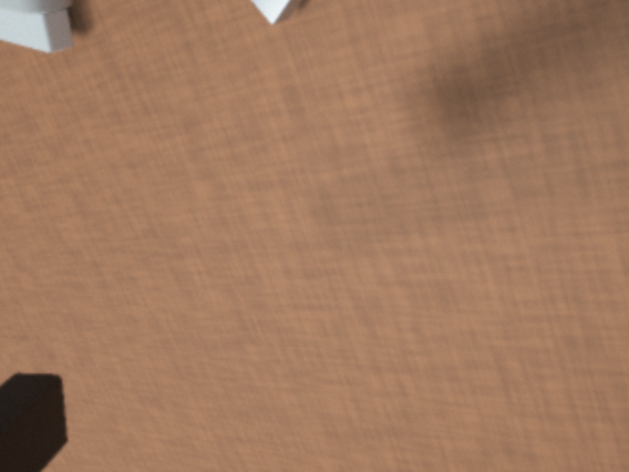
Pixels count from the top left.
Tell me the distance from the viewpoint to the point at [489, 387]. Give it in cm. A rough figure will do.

Close to 14 cm.

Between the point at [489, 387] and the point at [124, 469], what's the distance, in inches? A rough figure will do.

Close to 7 in.

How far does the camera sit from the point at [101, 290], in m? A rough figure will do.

Approximately 0.21 m.

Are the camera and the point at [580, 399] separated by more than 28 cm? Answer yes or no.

No

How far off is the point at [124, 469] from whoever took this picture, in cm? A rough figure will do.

Depth: 26 cm.

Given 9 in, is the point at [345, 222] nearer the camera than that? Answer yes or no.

Yes

